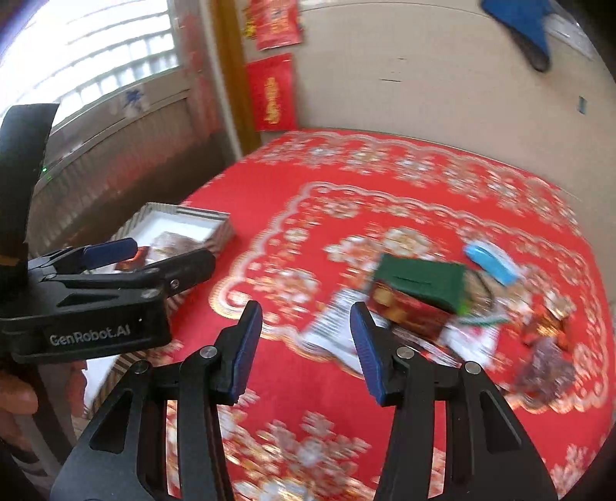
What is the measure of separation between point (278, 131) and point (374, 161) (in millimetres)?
433

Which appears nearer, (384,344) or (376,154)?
(384,344)

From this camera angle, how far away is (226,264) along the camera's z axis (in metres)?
0.29

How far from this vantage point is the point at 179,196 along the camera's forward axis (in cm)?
64.5

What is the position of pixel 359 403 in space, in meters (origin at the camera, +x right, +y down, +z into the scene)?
(0.045, 0.126, 0.165)

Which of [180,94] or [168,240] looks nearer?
[168,240]

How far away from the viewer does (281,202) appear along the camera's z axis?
0.38 m

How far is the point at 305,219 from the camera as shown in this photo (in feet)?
1.11

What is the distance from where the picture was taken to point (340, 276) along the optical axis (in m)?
0.26

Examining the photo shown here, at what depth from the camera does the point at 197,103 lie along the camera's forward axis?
22.38 inches

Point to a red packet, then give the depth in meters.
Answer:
(408,312), 0.186 meters

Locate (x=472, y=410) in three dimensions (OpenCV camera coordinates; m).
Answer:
(0.051, 0.048, 0.046)

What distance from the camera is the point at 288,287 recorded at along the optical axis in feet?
0.85

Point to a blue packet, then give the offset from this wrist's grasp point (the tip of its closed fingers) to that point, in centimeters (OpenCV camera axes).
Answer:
[491,262], offset (22.1, -2.4, 9.0)

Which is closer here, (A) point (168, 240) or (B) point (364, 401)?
(B) point (364, 401)

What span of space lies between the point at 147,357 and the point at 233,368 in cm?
22.0

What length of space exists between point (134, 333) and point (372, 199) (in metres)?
0.36

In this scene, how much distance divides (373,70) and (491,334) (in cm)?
63.0

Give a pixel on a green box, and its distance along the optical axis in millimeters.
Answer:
[420,279], 195 millimeters

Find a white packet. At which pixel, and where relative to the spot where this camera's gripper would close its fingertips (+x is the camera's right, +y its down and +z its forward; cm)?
(335,328), offset (2.5, 2.9, 6.5)

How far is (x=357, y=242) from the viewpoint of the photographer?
0.967ft
